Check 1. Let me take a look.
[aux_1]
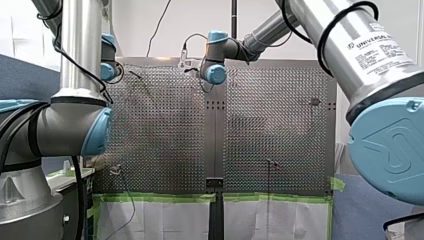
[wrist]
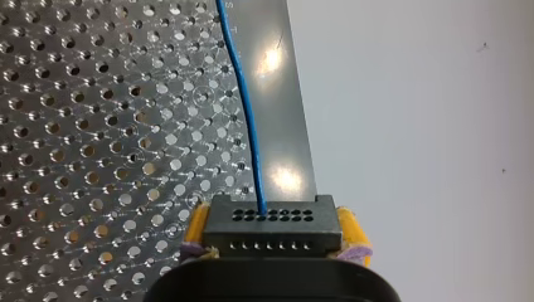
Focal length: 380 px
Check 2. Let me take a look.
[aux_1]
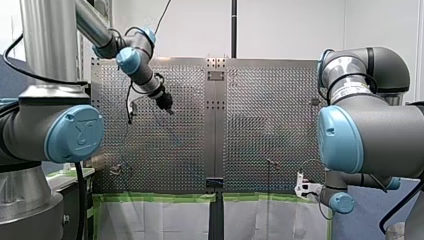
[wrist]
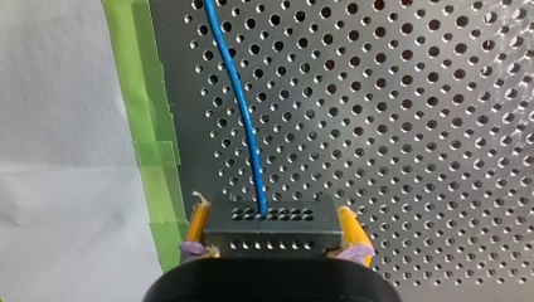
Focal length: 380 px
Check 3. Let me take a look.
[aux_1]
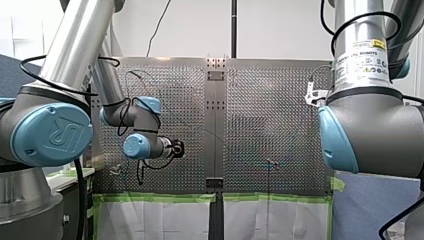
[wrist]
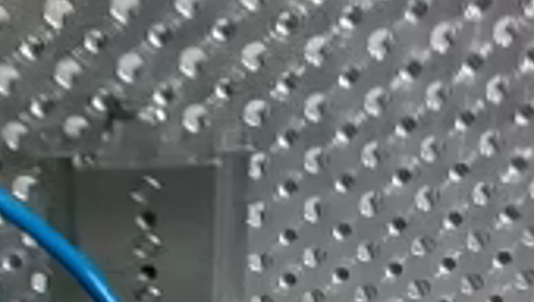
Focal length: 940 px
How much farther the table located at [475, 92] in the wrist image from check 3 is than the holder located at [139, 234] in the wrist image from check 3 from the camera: 126 mm.
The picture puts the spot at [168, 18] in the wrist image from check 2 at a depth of 312 mm.
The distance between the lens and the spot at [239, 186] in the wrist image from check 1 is 306 mm.
